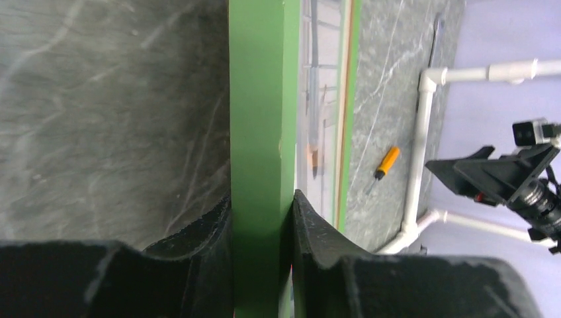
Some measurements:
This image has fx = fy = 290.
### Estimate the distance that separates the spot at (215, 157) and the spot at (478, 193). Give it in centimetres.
About 41.5 centimetres.

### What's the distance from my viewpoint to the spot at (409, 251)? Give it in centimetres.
About 75.7 centimetres.

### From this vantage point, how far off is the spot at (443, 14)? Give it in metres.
About 0.644 metres.

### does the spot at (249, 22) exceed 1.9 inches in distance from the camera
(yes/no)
Yes.

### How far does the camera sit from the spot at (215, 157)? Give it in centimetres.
About 27.8 centimetres.

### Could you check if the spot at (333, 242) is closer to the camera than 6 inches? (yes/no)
Yes.

